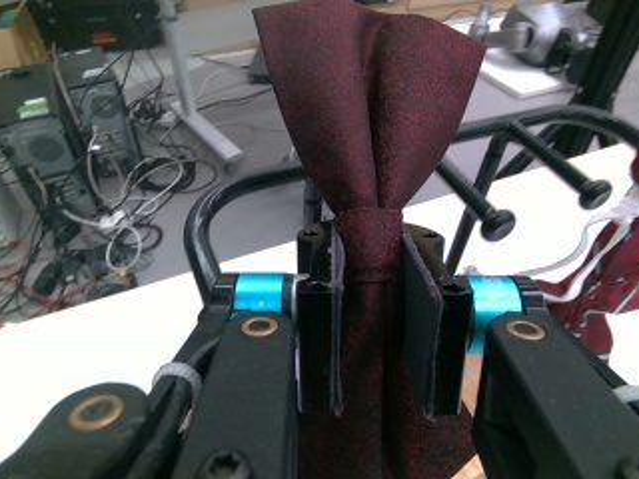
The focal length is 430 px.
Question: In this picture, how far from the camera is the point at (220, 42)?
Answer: The point at (220, 42) sits about 1629 mm away.

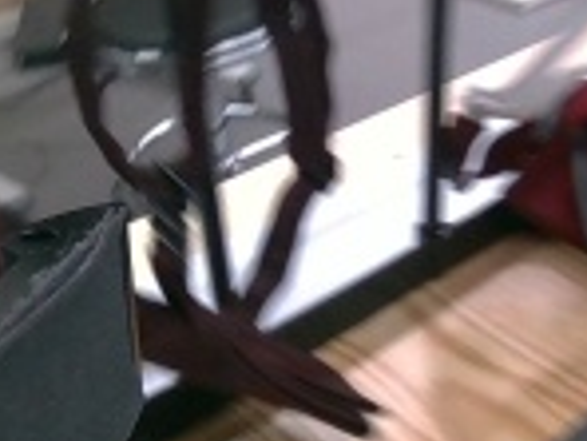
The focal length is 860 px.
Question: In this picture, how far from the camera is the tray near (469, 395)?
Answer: The tray near (469, 395) sits about 281 mm away.

